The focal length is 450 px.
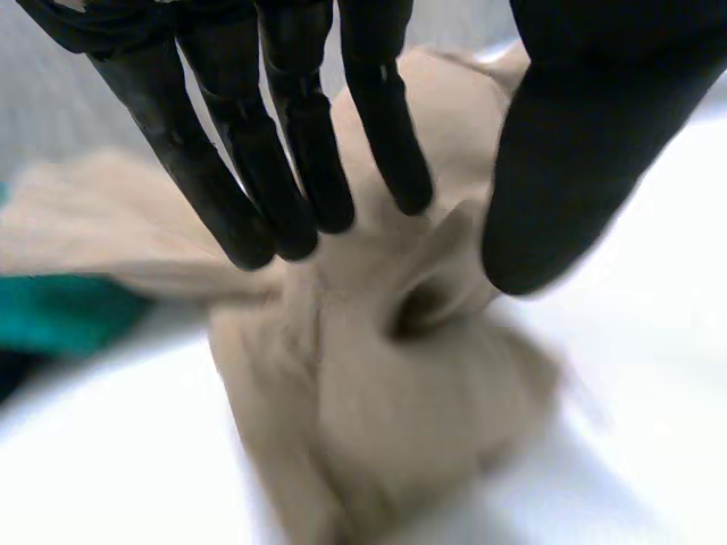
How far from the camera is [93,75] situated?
0.589 m
